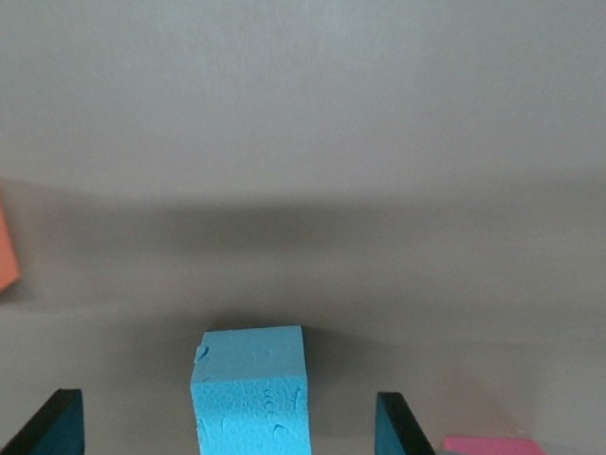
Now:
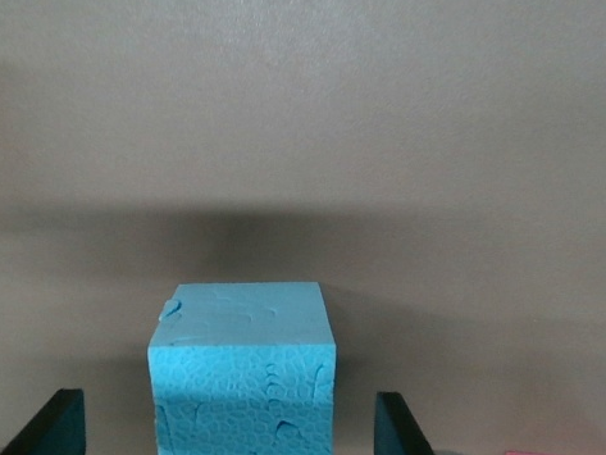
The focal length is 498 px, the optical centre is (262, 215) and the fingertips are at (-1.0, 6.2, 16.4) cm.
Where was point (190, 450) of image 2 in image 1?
[219, 445]
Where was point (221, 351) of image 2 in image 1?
[235, 384]
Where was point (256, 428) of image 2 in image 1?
[260, 430]
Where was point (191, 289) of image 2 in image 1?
[213, 336]
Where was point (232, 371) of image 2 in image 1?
[243, 395]
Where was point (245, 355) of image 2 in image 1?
[251, 385]
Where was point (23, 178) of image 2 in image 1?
[93, 266]
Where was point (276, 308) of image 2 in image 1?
[270, 348]
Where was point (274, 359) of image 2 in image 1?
[269, 387]
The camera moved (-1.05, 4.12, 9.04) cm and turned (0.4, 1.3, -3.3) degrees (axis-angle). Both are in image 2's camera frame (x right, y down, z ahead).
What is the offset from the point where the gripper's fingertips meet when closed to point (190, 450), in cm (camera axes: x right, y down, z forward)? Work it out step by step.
Same point in image 1: (219, 445)
Lens distortion: small
Corrected for the turn = (219, 445) rotated by (-0.4, -1.3, 3.3) degrees = (194, 447)
Shift in x = 194 − 190 = 4 px, too small to triangulate
Depth by eye ≈ 15.4 cm
Right of the camera = (x − centre x) × depth ÷ focal length = (190 − 262) × 15.4 ÷ 498 = -2.2 cm
Down from the camera = (y − centre y) × depth ÷ focal length = (450 − 215) × 15.4 ÷ 498 = 7.3 cm
From the fingertips = (right, down, depth) − fingertips = (-2.2, 7.3, 15.4) − (-1.0, 6.2, 16.4) = (-1.2, 1.1, -1.0) cm
If I closed now, would that point be between the fingertips? yes
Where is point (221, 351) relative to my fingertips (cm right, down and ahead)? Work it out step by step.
Same point in image 1: (235, 384)
Lens distortion: small
Corrected for the turn = (235, 384) rotated by (-0.4, -1.3, 3.3) degrees = (214, 386)
Shift in y = 386 − 351 = 35 px
Pixels from centre = 386 − 215 = 171 px
Depth = (focal length × move down − pixels from centre × move ahead) ÷ shift = (498 × 4.12 − 171 × 9.04) ÷ 35 = (2051.76 − 1545.84) ÷ 35 = 505.92 ÷ 35 = 14.5 cm
Right of the camera = (x − centre x) × depth ÷ focal length = (221 − 262) × 14.5 ÷ 498 = -1.2 cm
Down from the camera = (y − centre y) × depth ÷ focal length = (351 − 215) × 14.5 ÷ 498 = 4.0 cm
From the fingertips = (right, down, depth) − fingertips = (-1.2, 4.0, 14.5) − (-1.0, 6.2, 16.4) = (-0.2, -2.2, -1.9) cm
If I closed now, would that point be between the fingertips? no
